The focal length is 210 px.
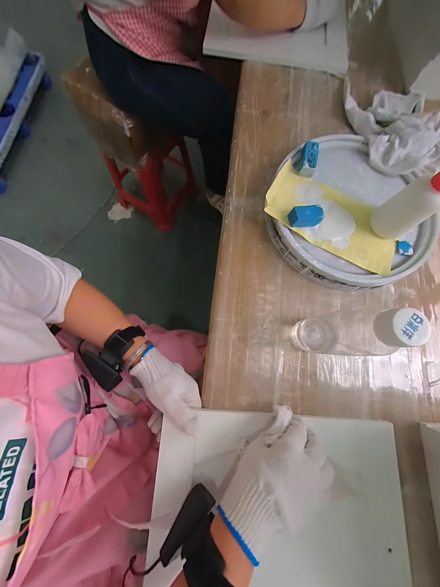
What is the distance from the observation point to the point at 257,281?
0.371 m

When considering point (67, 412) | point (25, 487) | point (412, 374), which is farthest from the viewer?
point (412, 374)

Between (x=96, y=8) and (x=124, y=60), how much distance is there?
88 mm

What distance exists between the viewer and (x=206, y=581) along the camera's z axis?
7.46 inches

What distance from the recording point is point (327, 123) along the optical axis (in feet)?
1.492

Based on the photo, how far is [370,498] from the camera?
0.935 feet

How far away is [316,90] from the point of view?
0.474m

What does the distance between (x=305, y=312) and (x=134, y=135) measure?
2.592 ft

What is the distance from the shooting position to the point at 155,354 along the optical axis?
328 mm

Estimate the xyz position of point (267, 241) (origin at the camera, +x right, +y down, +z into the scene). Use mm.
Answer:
(87, -94, 385)

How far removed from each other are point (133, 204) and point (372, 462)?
1366 mm

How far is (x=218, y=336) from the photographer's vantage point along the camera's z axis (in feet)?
1.129

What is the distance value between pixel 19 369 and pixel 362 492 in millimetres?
441

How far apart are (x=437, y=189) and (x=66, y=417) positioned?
54.1 centimetres

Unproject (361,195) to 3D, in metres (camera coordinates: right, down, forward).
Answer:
(0.262, -0.182, 0.391)

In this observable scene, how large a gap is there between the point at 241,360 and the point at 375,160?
0.448 metres

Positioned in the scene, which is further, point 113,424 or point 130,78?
point 130,78

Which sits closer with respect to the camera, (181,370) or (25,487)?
(25,487)

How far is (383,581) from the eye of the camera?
0.271 m

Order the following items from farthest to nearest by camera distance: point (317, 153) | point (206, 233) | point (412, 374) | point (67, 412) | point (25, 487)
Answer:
1. point (206, 233)
2. point (317, 153)
3. point (412, 374)
4. point (67, 412)
5. point (25, 487)

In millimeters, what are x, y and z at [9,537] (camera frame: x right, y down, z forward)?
(-166, 192, 166)

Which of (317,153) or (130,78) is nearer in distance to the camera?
(317,153)

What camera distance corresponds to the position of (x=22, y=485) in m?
0.182
